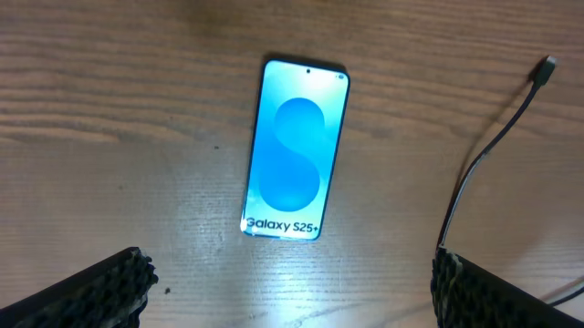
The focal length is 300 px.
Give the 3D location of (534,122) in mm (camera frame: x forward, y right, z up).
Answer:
(295, 241, 42)

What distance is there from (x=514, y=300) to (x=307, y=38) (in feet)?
0.757

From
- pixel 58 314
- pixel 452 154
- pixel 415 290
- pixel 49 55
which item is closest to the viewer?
pixel 58 314

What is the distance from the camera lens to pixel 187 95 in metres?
0.245

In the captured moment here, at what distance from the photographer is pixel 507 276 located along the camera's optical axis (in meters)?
0.337

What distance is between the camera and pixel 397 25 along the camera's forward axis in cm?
25.5

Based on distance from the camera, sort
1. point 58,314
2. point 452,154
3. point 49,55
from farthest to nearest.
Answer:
point 452,154, point 49,55, point 58,314

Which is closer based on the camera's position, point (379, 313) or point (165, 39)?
point (165, 39)

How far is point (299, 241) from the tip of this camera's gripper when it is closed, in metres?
0.200

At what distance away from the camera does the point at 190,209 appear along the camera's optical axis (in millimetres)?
268

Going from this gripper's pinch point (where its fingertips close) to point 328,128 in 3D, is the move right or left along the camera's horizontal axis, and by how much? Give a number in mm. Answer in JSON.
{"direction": "right", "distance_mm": 30}

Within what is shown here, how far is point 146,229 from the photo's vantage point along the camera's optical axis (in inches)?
10.50

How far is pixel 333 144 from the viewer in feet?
0.862

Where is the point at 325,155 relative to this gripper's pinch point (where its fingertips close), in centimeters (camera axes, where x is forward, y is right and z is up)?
(16.9, 2.8, 4.2)

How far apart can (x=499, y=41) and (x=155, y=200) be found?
0.345 metres

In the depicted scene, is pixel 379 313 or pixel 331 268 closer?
pixel 331 268

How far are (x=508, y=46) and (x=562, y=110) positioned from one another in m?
0.093

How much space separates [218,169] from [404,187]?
180 mm

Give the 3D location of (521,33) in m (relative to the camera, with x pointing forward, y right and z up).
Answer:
(0.272, 0.210, 0.122)

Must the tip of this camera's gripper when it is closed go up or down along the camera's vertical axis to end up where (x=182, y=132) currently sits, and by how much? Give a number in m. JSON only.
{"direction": "up", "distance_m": 0.061}

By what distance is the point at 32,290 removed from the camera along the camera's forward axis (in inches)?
10.44

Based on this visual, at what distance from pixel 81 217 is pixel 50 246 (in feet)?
0.128

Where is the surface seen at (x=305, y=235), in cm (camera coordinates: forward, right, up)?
(27.9, 1.0, -6.7)

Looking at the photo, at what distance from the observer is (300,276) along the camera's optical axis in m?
0.300

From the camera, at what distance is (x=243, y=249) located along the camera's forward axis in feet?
0.932

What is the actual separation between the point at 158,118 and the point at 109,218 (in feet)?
0.328
